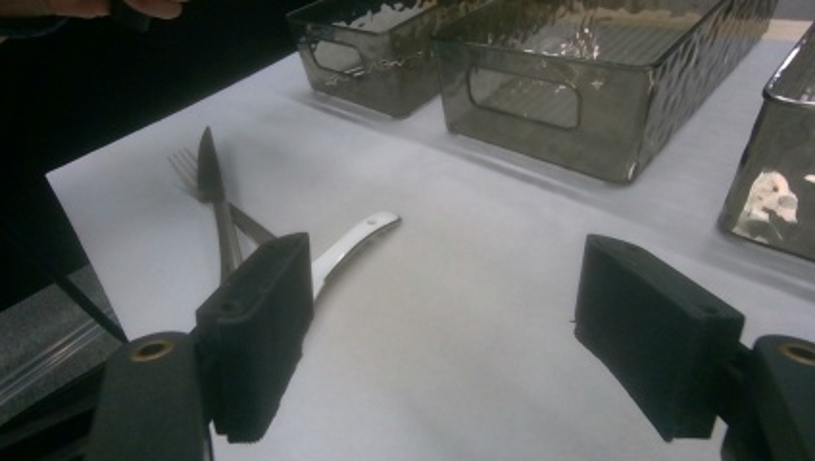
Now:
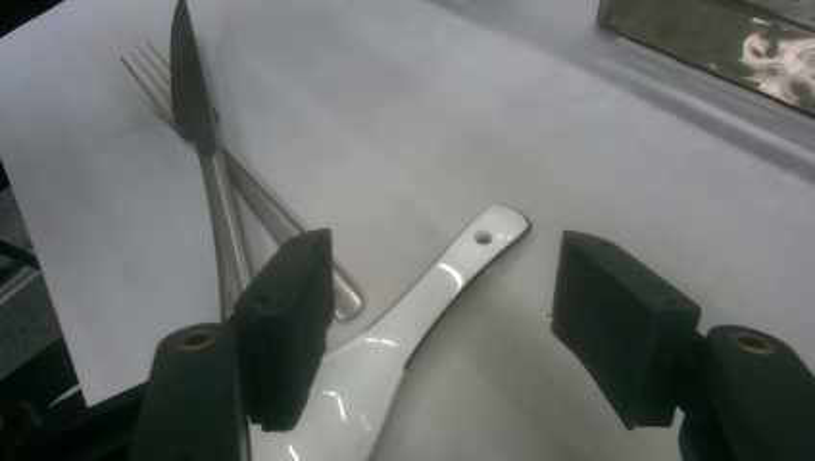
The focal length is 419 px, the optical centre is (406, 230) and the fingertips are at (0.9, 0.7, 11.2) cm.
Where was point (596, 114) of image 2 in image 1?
[442, 168]
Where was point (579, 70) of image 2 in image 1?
[436, 150]
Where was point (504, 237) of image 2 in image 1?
[383, 221]
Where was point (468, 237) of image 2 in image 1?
[363, 222]
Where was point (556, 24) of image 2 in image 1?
[426, 130]
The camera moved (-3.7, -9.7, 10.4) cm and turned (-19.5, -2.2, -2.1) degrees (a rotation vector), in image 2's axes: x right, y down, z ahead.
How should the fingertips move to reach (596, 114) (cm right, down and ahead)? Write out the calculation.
Match in image 1: (442, 168)
Lens distortion: small
Without the rotation = (442, 168) rotated by (19.5, 2.2, 2.1) degrees = (469, 9)
Parallax in x = 469 - 596 = -127 px
Pixels from centre = 469 - 406 = 63 px
Depth = (focal length * move right - pixels from centre * move ahead) / parallax = (419 * (-3.7) - 63 * 10.4) / (-127) = (-1550.3 - 655.2) / (-127) = -2205.5 / (-127) = 17.4 cm
Right of the camera = (x - centre x) * depth / focal length = (596 - 406) * 17.4 / 419 = 7.9 cm
Down from the camera = (y - centre y) * depth / focal length = (114 - 230) * 17.4 / 419 = -4.8 cm
From the fingertips = (right, down, depth) - fingertips = (7.9, -4.8, 17.4) - (0.9, 0.7, 11.2) = (7.0, -5.5, 6.2) cm
Between the fingers? no
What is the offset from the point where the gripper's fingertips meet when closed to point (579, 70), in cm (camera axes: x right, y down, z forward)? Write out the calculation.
Match in image 1: (436, 150)
Lens distortion: small
Without the rotation = (436, 150) rotated by (19.5, 2.2, 2.1) degrees = (464, -14)
Parallax in x = 464 - 579 = -115 px
Pixels from centre = 464 - 406 = 58 px
Depth = (focal length * move right - pixels from centre * move ahead) / parallax = (419 * (-3.7) - 58 * 10.4) / (-115) = (-1550.3 - 603.2) / (-115) = -2153.5 / (-115) = 18.7 cm
Right of the camera = (x - centre x) * depth / focal length = (579 - 406) * 18.7 / 419 = 7.7 cm
Down from the camera = (y - centre y) * depth / focal length = (70 - 230) * 18.7 / 419 = -7.1 cm
From the fingertips = (right, down, depth) - fingertips = (7.7, -7.1, 18.7) - (0.9, 0.7, 11.2) = (6.8, -7.8, 7.5) cm
Between the fingers? no
